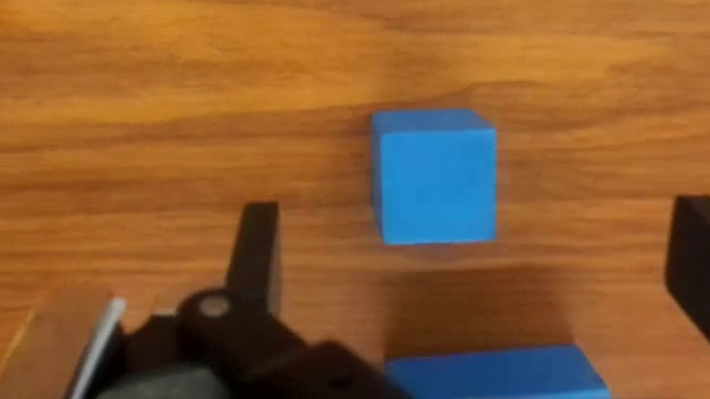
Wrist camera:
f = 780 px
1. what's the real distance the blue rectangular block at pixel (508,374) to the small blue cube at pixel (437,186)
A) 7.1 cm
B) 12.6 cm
A)
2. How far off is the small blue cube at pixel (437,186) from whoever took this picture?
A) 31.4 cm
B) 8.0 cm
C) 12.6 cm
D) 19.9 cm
D)
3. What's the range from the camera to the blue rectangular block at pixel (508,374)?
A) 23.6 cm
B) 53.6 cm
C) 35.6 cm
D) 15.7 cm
A)
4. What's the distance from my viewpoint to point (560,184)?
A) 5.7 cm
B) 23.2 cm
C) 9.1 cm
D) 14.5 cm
B)
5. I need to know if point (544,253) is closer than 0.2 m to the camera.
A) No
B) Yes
A)
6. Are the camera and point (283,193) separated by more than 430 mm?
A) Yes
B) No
B)
